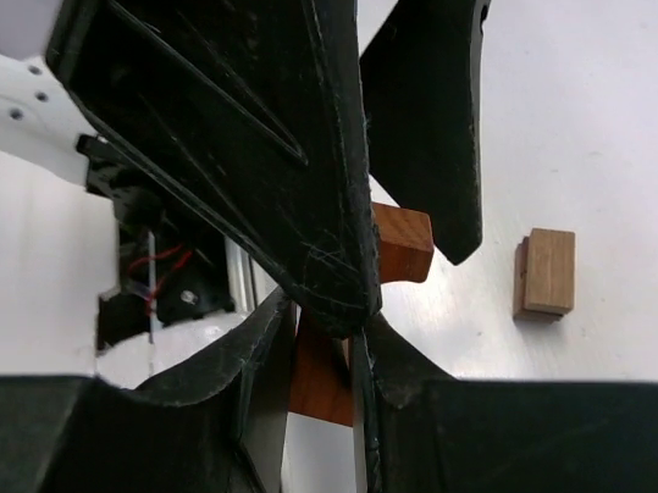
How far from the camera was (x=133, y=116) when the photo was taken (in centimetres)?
10.4

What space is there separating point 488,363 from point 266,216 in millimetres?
309

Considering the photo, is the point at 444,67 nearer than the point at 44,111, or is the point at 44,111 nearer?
the point at 444,67

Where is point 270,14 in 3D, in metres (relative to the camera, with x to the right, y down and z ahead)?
(-0.011, -0.042, 0.086)

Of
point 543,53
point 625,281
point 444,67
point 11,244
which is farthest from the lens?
point 11,244

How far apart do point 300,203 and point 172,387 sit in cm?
4.1

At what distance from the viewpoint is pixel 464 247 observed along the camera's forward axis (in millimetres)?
157

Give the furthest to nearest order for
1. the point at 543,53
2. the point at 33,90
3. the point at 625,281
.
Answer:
the point at 543,53 > the point at 625,281 > the point at 33,90

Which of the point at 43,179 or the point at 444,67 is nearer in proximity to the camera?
the point at 444,67

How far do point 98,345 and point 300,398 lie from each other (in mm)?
365

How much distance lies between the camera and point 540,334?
36.2 cm

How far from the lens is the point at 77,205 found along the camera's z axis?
50.6 cm

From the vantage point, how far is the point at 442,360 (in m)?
0.37

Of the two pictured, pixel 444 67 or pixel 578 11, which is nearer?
pixel 444 67

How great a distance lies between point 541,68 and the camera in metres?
0.46

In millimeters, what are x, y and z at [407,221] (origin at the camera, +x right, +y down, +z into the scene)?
(22, -7, 132)

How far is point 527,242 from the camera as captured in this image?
35.9cm

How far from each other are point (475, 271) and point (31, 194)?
47.1 cm

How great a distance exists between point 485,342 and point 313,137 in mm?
319

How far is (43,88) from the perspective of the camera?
0.32m

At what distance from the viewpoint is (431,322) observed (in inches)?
15.09

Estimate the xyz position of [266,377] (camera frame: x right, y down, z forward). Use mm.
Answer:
(-11, 24, 89)

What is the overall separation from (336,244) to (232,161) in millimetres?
29
